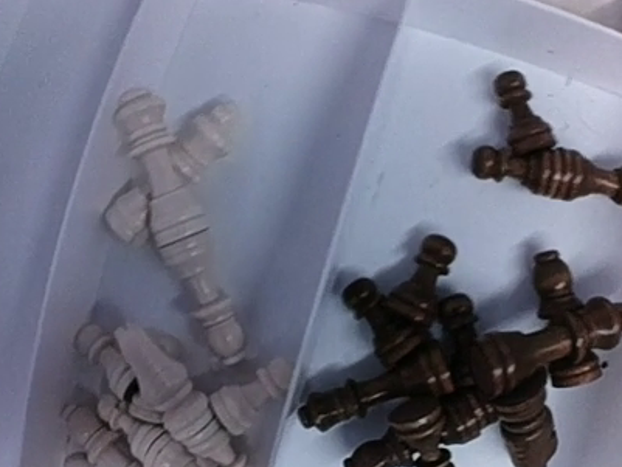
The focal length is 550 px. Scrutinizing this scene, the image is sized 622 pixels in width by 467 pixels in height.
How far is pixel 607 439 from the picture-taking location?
147 millimetres

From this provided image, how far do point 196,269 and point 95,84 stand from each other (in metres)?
0.087

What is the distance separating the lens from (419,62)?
17.7 centimetres

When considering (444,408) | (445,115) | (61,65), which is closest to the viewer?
(444,408)

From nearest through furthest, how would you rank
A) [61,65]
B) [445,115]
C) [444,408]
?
[444,408] → [445,115] → [61,65]

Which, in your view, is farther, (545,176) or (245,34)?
(245,34)

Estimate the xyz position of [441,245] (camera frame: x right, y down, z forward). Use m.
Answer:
(0.039, 0.004, 0.163)

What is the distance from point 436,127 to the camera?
0.572 feet

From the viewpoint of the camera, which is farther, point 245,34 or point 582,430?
point 245,34

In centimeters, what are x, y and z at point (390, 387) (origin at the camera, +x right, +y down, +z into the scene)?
(2.3, 4.6, 15.8)

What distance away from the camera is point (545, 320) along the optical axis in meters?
0.157

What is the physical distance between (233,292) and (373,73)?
0.085 m

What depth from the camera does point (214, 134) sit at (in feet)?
0.554

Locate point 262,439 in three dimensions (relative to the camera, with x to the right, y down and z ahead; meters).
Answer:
(-0.016, 0.065, 0.166)

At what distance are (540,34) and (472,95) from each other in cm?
3.2

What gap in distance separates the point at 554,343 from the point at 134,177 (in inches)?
5.39

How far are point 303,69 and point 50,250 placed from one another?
0.112 meters

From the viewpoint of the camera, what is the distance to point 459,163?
0.172m

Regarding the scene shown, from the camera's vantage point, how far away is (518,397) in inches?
5.45

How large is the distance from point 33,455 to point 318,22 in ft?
0.577

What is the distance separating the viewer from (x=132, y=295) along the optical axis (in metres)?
0.181

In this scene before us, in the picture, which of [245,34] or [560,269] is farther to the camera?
[245,34]

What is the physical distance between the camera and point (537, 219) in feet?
0.549
